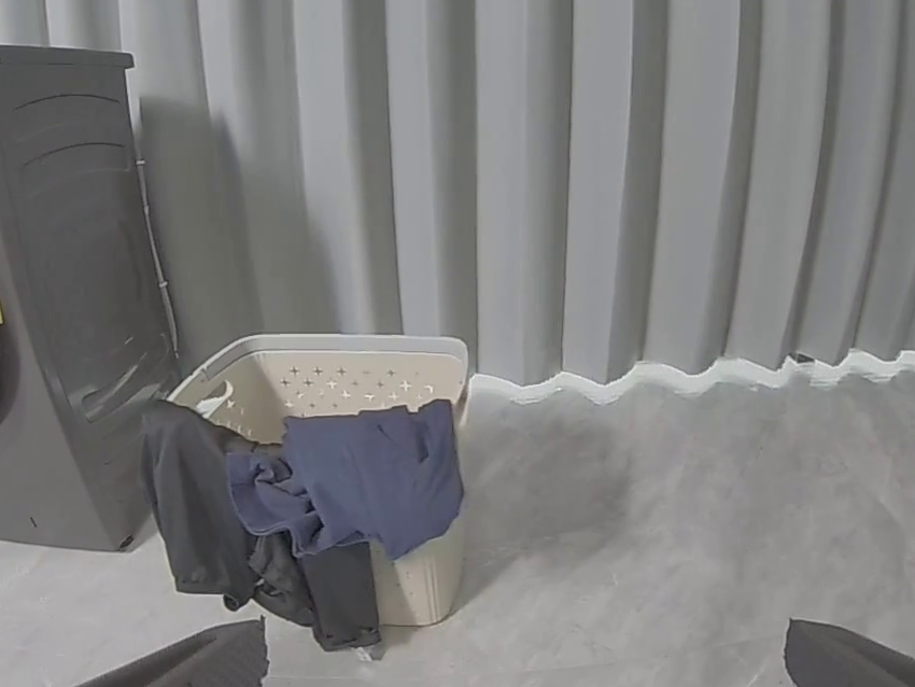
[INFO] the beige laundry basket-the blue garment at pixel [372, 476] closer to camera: The blue garment
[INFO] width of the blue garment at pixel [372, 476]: 5.2 in
